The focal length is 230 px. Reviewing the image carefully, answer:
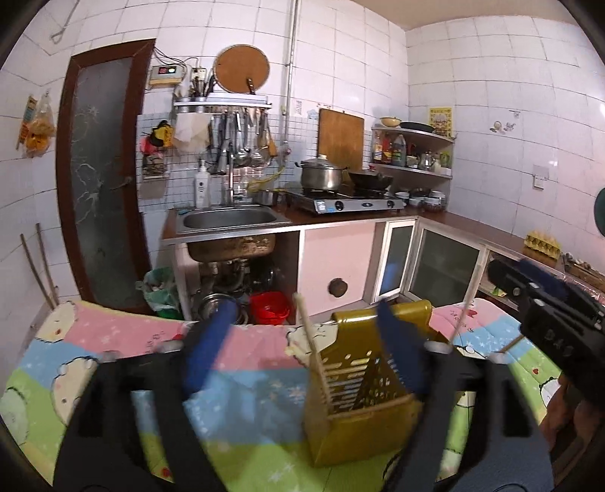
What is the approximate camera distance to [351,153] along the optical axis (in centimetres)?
174.6

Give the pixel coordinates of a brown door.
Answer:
[102,170]

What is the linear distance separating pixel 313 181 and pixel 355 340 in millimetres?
1161

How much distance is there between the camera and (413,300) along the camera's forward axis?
1.584 meters

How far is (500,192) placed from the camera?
51.77 inches

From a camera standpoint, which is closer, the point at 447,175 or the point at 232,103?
the point at 232,103

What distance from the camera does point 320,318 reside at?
4.573 ft

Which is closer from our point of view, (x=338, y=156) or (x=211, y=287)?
(x=211, y=287)

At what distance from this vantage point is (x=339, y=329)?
7.44 inches

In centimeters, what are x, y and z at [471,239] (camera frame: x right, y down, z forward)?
(101.8, -0.7, 114.5)

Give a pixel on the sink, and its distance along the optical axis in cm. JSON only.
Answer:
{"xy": [231, 218], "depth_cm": 111.1}

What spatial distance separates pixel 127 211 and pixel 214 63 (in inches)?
41.92

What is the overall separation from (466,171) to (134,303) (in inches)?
110.27

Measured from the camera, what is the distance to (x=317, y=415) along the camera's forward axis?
0.517ft

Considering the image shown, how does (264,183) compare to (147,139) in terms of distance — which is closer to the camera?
(147,139)

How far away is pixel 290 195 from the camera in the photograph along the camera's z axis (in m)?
1.395

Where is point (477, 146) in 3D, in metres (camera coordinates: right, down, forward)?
(1.449, -0.780, 1.419)

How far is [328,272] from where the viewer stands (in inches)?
52.65

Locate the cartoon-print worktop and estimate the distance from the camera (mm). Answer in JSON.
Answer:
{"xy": [265, 363], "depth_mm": 308}

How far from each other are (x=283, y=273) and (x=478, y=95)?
2126 mm
